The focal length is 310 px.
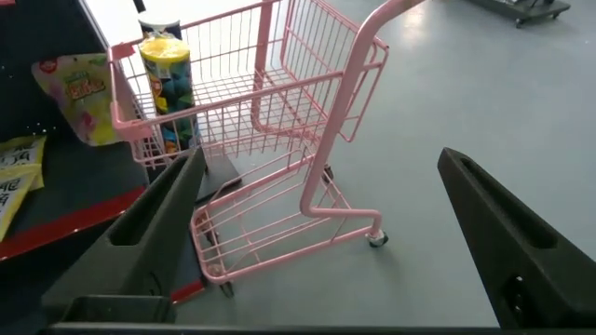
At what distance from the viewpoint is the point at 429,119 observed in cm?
163.5

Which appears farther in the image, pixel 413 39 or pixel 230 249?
pixel 413 39

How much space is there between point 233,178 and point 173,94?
2.921ft

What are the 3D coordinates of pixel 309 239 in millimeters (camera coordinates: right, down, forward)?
(50, 266, 1149)

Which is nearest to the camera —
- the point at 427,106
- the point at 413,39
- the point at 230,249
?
the point at 230,249

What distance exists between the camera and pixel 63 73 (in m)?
0.663

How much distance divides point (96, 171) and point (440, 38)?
2.349 metres

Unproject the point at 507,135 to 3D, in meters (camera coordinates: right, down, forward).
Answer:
(1.090, -0.175, 1.562)

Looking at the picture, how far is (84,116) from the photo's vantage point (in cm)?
70.1

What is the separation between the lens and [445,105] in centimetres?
171.3

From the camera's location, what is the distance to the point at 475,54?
2076 millimetres

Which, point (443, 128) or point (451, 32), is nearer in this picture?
point (443, 128)

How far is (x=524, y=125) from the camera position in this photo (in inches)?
63.61

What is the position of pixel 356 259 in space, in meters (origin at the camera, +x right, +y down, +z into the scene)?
(0.220, 0.331, 1.122)

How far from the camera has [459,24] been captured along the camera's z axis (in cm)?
236.4

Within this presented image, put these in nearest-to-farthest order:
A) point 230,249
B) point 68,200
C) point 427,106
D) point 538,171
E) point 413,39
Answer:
point 68,200 < point 230,249 < point 538,171 < point 427,106 < point 413,39

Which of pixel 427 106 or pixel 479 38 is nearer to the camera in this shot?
pixel 427 106

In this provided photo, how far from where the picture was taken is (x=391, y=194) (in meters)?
1.314

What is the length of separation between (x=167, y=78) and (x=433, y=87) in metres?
1.736

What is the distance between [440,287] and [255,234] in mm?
679

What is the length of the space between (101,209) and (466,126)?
1655 millimetres

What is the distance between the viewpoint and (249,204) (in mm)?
1264

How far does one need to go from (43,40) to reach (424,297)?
1.263 metres
